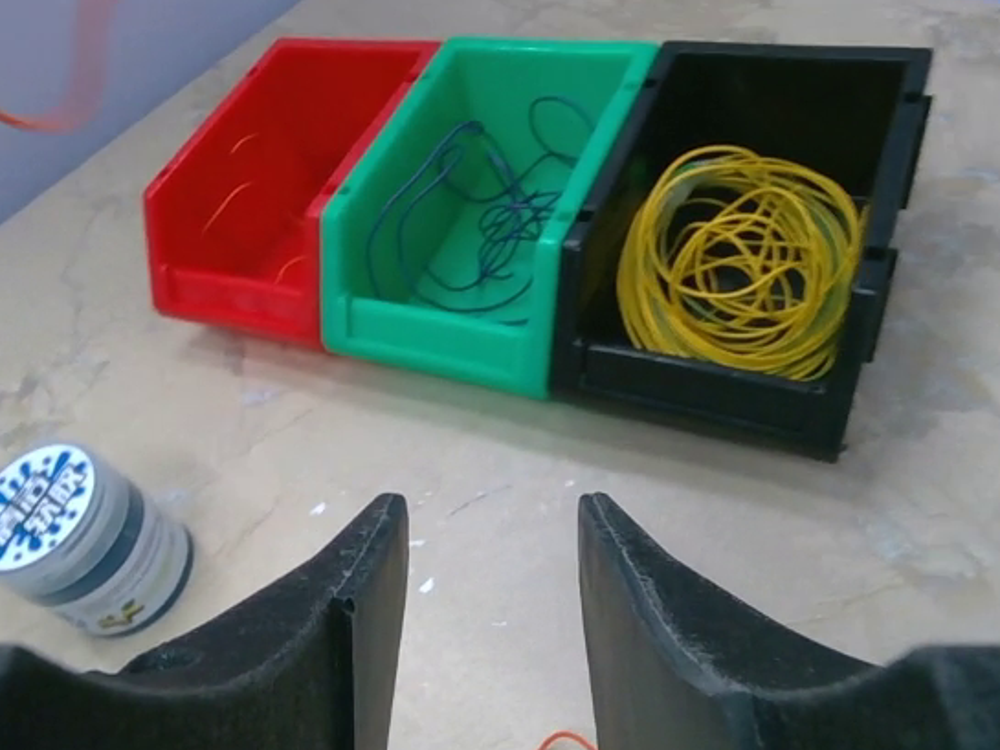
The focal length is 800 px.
**Cropping away the half of the image with the black bin at <822, 107>, which half would be kept, right or left?**
left

**Which way should the camera pan to push the black bin at <822, 107> further from the centre of the view, left or right?**
left

